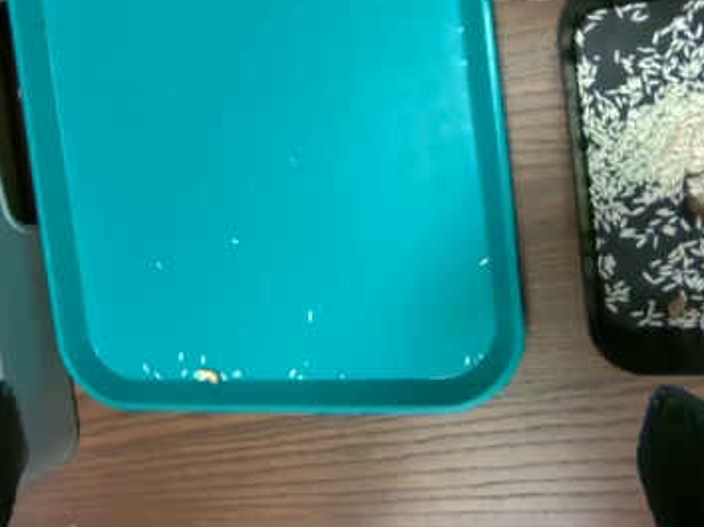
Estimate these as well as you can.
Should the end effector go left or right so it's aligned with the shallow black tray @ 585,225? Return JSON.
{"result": "right"}
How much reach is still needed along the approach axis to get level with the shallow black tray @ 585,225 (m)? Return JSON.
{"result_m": 0.224}
